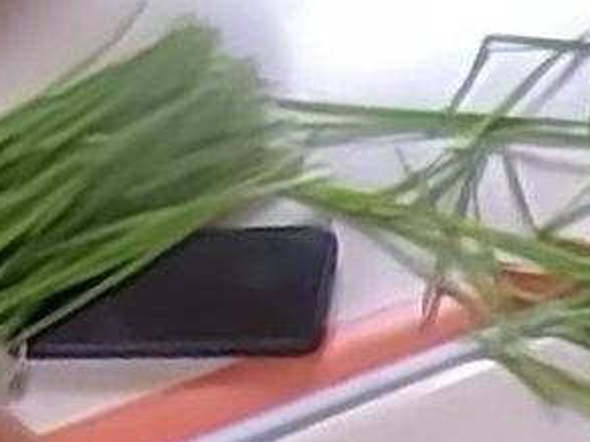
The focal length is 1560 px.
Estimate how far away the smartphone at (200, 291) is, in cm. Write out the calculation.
Edges: (30, 337), (327, 328)
Real size across the view ≈ 14.8 cm
Apparent size = √((327 - 30)² + (337 - 328)²) = 297 px
Depth = focal length · real size / apparent size = 1560 · 14.8 / 297 = 77.7 cm
